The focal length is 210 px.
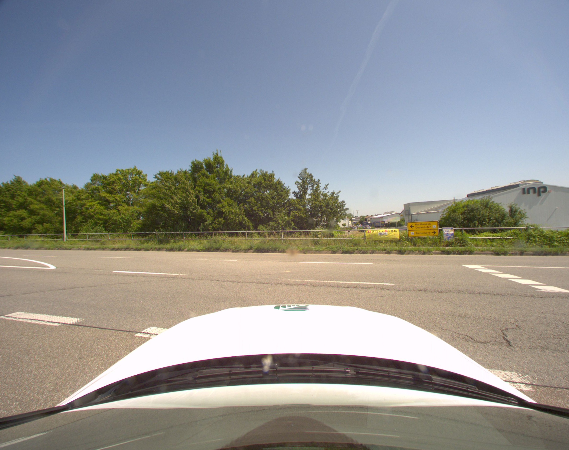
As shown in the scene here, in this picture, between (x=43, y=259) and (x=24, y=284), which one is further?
(x=43, y=259)

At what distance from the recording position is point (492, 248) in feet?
35.3

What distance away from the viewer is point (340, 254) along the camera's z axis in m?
11.7

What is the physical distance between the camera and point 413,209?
5994cm

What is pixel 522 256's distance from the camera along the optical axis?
9.98m

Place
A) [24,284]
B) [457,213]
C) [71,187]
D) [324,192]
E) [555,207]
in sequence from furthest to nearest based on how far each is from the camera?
[555,207] > [71,187] > [457,213] > [324,192] > [24,284]

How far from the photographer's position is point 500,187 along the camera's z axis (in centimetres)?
4471

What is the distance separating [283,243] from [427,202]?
192 feet

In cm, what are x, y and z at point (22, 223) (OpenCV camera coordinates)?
(-3292, -7, 2636)

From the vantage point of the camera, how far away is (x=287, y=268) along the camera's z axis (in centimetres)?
790

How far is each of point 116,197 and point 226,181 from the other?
44.0 feet

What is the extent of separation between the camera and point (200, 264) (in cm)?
906

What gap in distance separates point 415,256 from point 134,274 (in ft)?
38.0

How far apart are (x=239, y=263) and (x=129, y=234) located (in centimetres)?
1901

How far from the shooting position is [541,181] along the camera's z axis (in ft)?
127

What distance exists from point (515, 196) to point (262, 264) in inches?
2095

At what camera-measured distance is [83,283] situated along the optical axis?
5946mm

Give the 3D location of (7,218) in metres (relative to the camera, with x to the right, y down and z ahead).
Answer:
(-39.40, -0.66, 29.82)

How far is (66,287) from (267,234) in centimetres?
1357

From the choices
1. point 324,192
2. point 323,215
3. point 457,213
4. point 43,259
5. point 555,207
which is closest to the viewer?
point 43,259

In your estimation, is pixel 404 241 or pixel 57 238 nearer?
pixel 404 241

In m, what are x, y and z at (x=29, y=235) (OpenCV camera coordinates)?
(-33.07, 1.51, 27.14)
